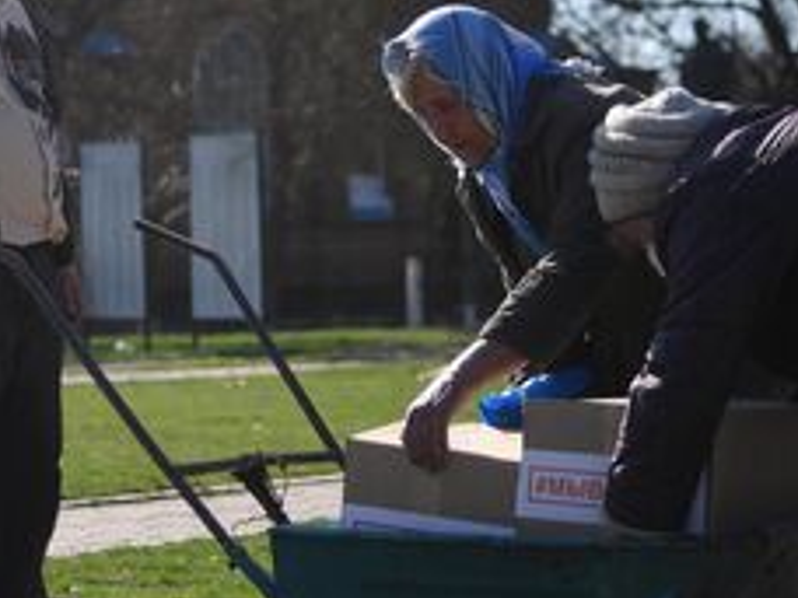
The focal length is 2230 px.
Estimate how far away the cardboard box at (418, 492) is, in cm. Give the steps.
Endpoints: (344, 468), (519, 480)
Physical size ≈ 34.1 cm
Size in the image = √((519 - 344)² + (480 - 468)²) = 175 px
Distance from the camera = focal length × physical size / size in the image = 2230 × 34.1 / 175 = 434.5 cm
